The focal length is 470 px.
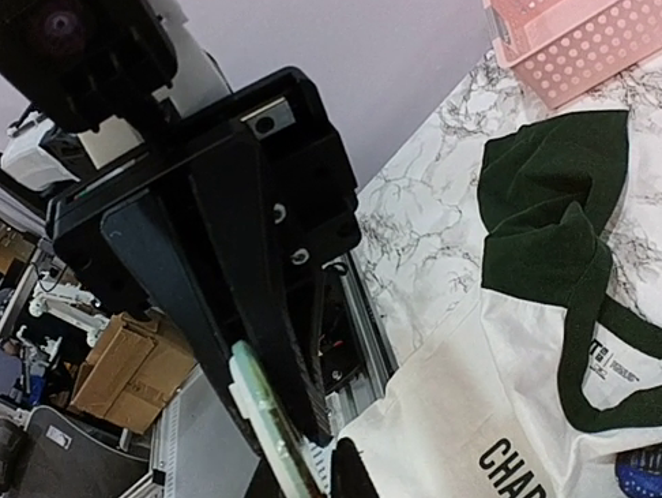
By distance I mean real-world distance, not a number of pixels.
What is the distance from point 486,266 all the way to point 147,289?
25.5 cm

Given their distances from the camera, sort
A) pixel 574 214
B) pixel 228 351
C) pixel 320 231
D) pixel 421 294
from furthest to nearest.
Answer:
pixel 421 294 > pixel 574 214 > pixel 320 231 > pixel 228 351

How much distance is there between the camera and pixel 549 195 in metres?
0.393

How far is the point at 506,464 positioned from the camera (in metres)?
0.312

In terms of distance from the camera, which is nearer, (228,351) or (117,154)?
(228,351)

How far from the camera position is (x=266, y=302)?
0.349ft

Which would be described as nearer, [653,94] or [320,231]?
[320,231]

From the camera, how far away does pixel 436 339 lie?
42.9cm

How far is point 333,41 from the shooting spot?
0.595 metres

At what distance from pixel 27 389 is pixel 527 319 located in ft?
11.913

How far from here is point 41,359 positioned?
9.784 feet

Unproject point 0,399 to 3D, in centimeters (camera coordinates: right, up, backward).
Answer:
(-219.4, -105.5, -247.2)

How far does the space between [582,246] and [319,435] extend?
0.851 feet

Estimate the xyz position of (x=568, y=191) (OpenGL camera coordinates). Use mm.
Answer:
(210, 47, -372)

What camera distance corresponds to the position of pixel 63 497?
1.253 m

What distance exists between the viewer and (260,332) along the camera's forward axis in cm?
10.4

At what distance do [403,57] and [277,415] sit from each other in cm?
63.2

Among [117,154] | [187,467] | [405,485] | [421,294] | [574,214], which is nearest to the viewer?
[117,154]

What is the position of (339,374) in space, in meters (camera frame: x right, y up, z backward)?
(0.011, -0.146, -0.529)

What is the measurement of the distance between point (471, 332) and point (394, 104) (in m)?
0.390

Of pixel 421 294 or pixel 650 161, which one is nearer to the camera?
pixel 650 161

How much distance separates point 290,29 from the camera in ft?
1.887

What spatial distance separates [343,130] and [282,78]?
1.792 feet
